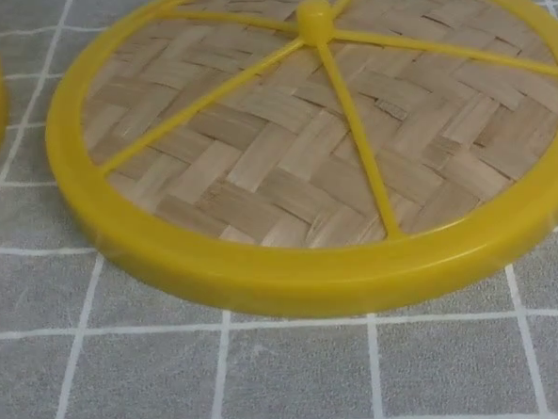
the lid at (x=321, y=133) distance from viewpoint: 0.325 meters.
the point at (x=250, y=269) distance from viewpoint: 0.289 meters.
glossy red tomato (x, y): Glossy red tomato not visible.
